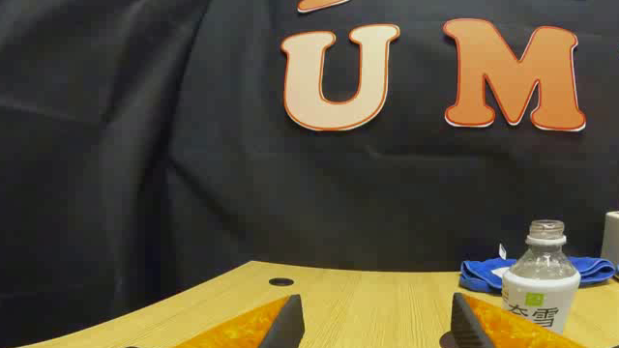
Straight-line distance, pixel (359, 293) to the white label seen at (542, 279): 484 millimeters.
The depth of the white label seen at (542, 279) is 159 millimeters.
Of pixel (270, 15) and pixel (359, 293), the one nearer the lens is pixel (359, 293).
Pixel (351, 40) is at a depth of 758 millimeters.
